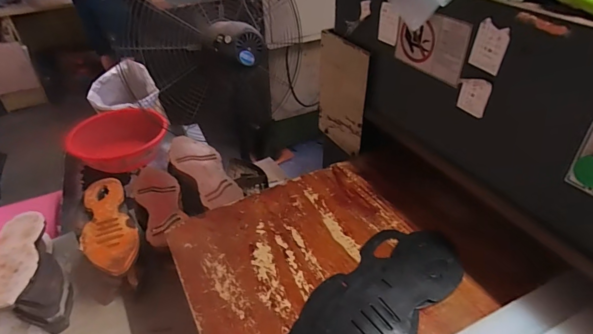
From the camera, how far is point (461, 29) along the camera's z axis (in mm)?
577

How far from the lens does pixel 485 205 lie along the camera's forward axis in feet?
2.105

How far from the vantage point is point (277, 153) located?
7.363ft

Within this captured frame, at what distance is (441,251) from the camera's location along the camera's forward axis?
0.620m

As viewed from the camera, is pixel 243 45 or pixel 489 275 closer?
pixel 489 275

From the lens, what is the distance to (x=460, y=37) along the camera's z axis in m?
0.579

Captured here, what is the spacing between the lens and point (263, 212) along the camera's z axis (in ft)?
2.339

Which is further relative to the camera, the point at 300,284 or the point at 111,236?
the point at 111,236

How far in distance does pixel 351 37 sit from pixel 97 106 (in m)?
1.507

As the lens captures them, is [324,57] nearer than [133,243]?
No

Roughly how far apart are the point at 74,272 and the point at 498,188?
0.894 metres

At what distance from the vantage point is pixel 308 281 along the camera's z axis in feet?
1.971

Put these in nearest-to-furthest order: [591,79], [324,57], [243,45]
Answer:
[591,79]
[324,57]
[243,45]

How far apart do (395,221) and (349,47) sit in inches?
14.50

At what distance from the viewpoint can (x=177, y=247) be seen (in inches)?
25.90

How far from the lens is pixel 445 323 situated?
1.777ft

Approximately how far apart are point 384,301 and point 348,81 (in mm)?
474

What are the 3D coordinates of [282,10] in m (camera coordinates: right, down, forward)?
(-0.063, -0.697, 1.673)

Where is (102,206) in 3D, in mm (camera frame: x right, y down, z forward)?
(-425, 87, 822)

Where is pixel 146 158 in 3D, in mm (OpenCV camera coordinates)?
(-632, -35, 1581)

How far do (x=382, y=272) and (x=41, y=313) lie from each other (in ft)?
2.109

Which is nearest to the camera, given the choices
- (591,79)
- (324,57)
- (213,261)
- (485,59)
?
(591,79)

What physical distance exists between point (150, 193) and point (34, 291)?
0.281m
